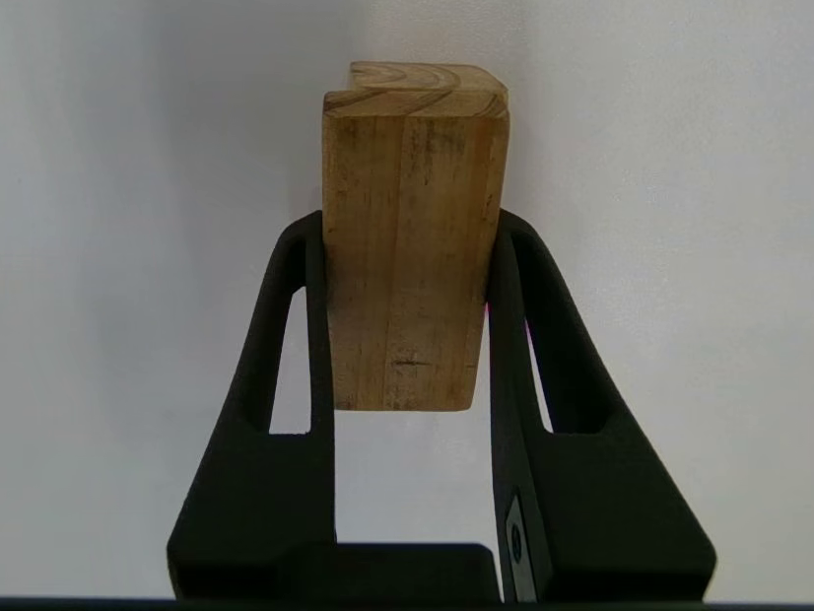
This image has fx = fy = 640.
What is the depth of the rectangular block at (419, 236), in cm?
13.7
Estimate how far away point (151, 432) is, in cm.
21.2
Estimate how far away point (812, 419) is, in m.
0.22
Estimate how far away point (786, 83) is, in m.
0.18
